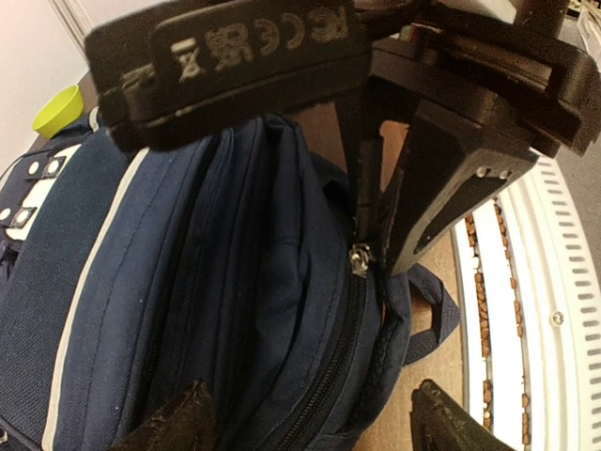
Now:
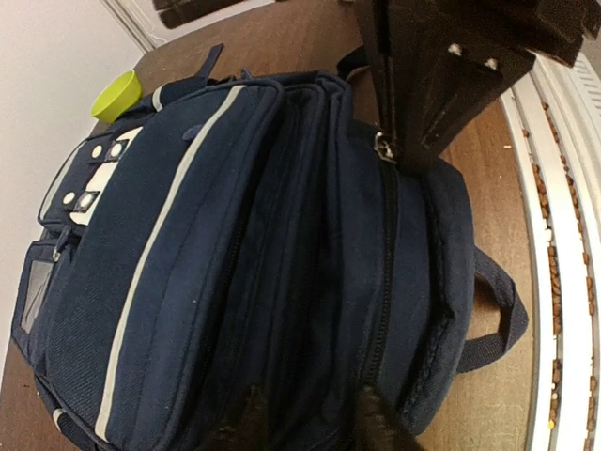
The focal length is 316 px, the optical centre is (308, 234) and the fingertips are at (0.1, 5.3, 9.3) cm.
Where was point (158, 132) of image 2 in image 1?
[95, 149]
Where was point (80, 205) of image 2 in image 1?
[16, 221]
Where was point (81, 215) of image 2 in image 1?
[17, 231]
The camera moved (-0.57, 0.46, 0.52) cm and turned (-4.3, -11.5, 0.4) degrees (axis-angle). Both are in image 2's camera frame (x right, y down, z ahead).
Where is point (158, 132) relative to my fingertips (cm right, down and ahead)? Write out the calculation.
In image 1: (95, 149)
Lens distortion: too large to triangulate
Depth by eye ~ 19.8 cm
Right of the camera ~ -10.6 cm
Down from the camera ~ -7.2 cm
From the fingertips = (right, down, depth) - fingertips = (-10.6, -7.2, 19.8) - (0.1, 5.3, 9.3) = (-10.7, -12.5, 10.5) cm
Between the fingers? no
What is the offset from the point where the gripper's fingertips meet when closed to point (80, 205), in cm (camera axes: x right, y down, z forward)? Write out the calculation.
In image 1: (16, 221)
Lens distortion: too large to triangulate
Depth by eye ~ 23.0 cm
Right of the camera ~ -20.3 cm
Down from the camera ~ -2.6 cm
From the fingertips = (right, down, depth) - fingertips = (-20.3, -2.6, 23.0) - (0.1, 5.3, 9.3) = (-20.4, -7.9, 13.7) cm
Between the fingers? no
